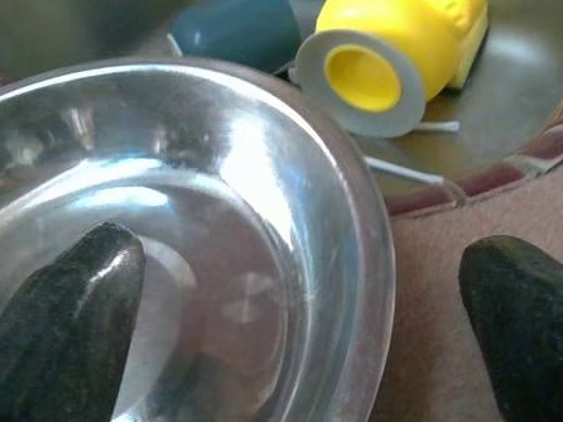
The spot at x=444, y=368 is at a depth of 10.4 cm.
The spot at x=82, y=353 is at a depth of 6.9 cm.
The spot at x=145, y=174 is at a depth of 16.0 cm.
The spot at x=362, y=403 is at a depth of 7.6 cm.
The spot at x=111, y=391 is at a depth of 8.2 cm.
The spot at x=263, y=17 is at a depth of 39.6 cm.
